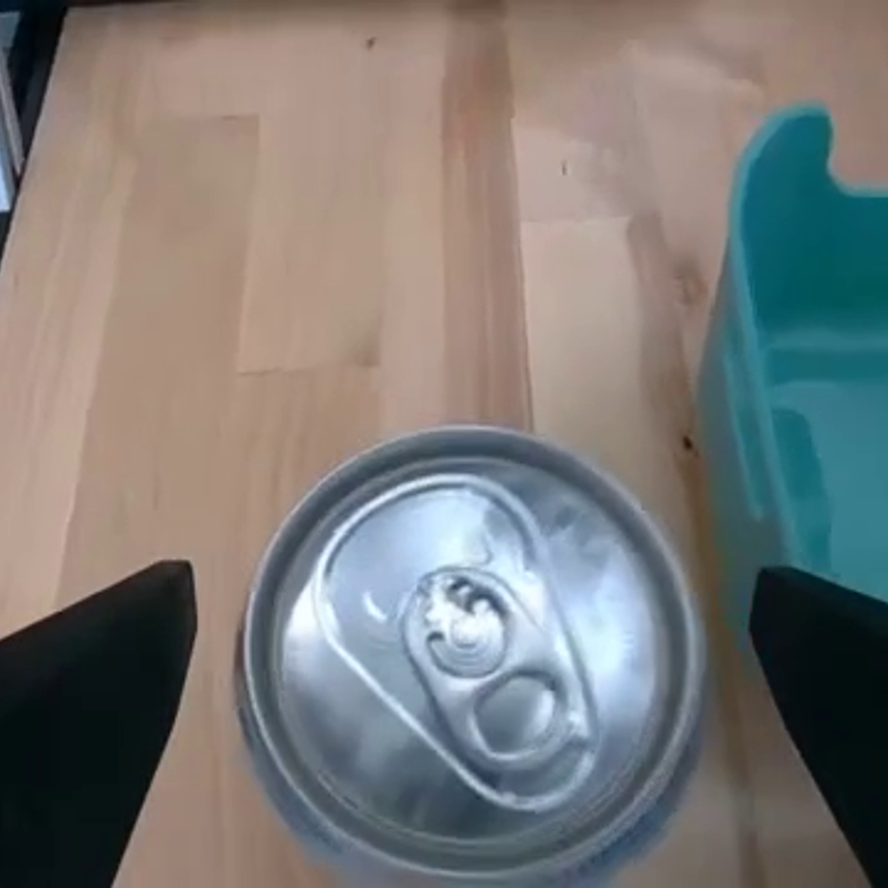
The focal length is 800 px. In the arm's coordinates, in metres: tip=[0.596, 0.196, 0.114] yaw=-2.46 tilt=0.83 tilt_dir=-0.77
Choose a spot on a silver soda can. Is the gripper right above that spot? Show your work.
Silver soda can: at (472, 674)
Going straight down, the gripper lands at: (476, 585)
Offset right in the image ≈ -0.001 m
Offset up in the image ≈ -0.014 m
Image right, in the arm's axes = (cos(yaw), sin(yaw)) = (cos(-2.46), sin(-2.46)) = (-0.777, -0.630)
Image up, in the arm's axes = (-sin(yaw), cos(yaw)) = (0.630, -0.777)
Move = offset right * image right + offset up * image up = -0.001 * (-0.777, -0.630) + (-0.014) * (0.630, -0.777) = (-0.008, 0.012) m
New position = tip + move = (0.596, 0.196) + (-0.008, 0.012) = (0.588, 0.208) m
Length of the move = sqrt((-0.008)^2 + 0.012^2) = 0.014 m
Lined up (within 0.02 m)? 0.014 < 0.02, so yes
